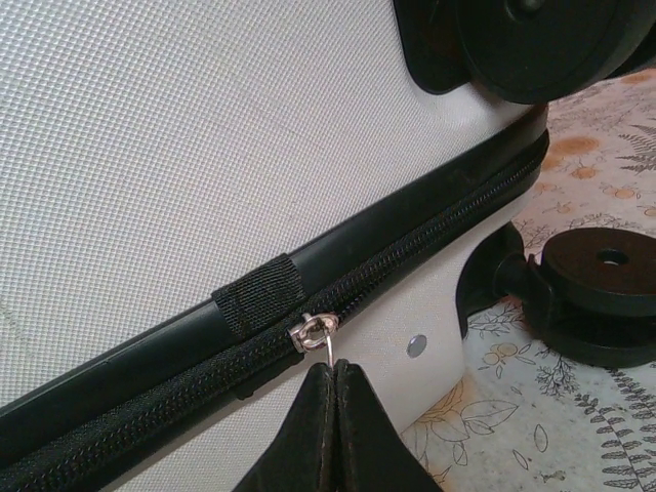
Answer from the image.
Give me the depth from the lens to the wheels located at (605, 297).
That's 16 cm.
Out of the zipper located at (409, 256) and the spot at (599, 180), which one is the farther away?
Looks like the spot at (599, 180).
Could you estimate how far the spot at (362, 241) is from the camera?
12 cm, roughly.
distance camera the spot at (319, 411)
The depth is 7 cm.
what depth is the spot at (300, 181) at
11 cm or so.
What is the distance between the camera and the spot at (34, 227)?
It's 8 cm away.
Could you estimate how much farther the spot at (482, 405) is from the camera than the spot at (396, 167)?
Depth difference is 6 cm.
